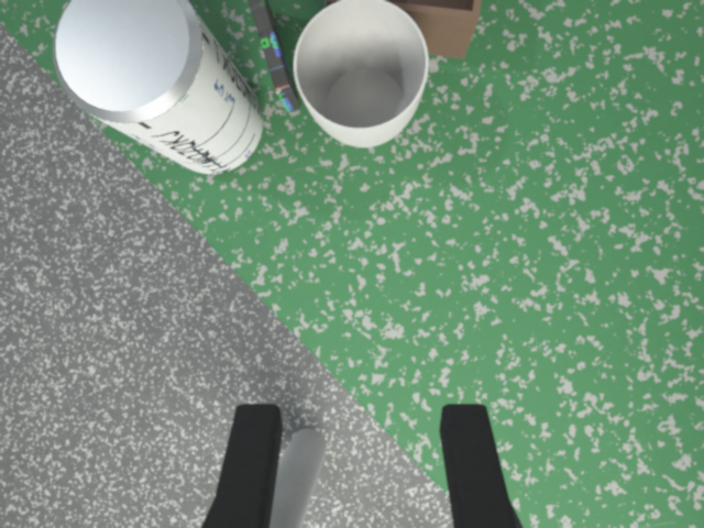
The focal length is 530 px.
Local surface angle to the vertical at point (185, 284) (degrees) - 90 deg
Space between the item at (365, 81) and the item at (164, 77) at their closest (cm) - 3 centimetres
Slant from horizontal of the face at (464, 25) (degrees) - 90 deg
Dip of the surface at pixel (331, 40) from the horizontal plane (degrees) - 85 deg
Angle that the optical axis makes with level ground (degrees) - 86 deg
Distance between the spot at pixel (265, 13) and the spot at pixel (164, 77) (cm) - 11 centimetres
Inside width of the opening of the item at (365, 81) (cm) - 7 centimetres
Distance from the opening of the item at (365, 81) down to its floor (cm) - 7 centimetres
